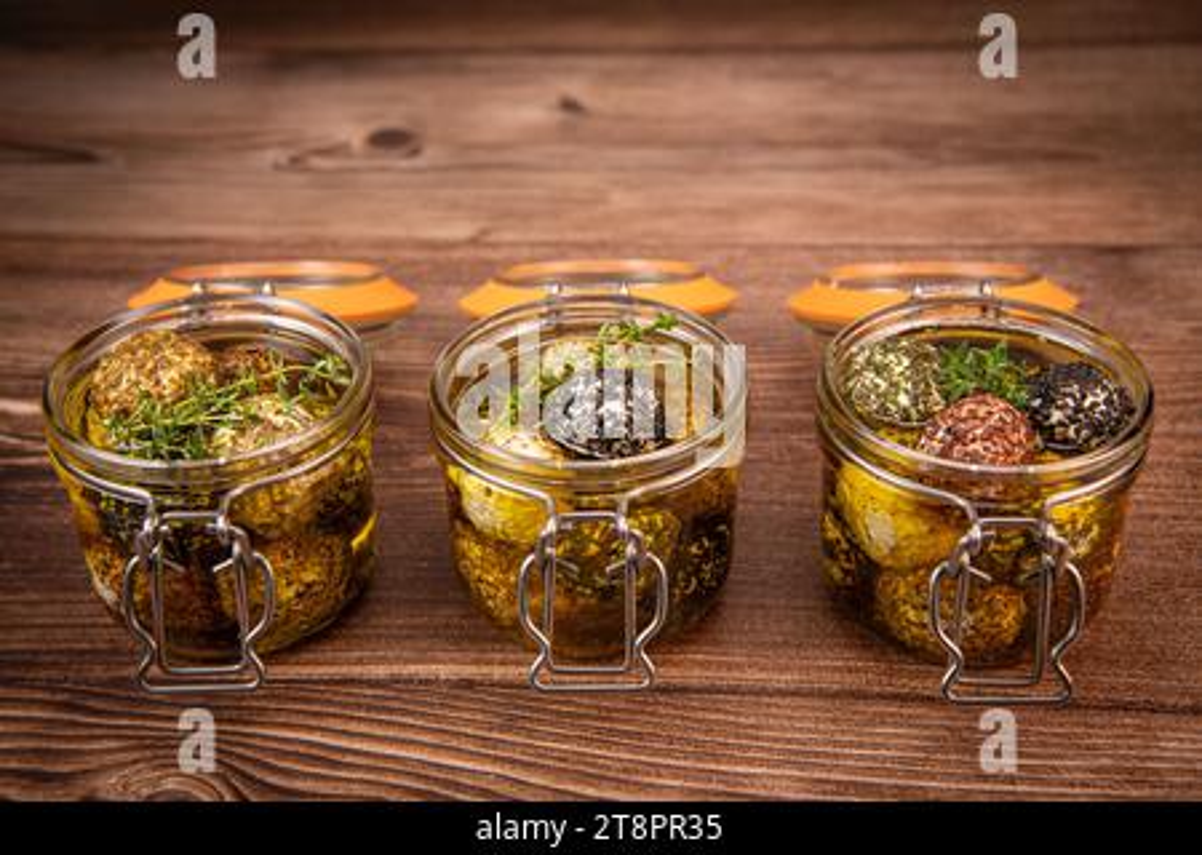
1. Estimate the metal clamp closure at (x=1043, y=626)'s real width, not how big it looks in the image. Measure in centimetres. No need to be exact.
4
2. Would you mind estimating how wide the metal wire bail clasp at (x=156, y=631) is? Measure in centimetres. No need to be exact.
4
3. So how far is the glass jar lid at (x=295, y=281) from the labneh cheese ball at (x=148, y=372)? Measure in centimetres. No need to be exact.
13
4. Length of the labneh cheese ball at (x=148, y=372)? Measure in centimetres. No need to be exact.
4
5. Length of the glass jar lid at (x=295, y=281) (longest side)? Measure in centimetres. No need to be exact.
10
